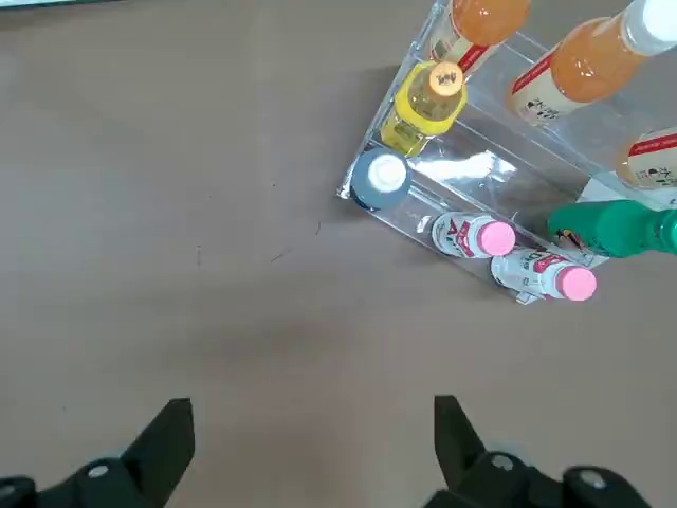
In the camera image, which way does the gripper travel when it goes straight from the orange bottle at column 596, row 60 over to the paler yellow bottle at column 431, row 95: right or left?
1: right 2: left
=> 2
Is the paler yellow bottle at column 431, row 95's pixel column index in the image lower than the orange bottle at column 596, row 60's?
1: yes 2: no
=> 1
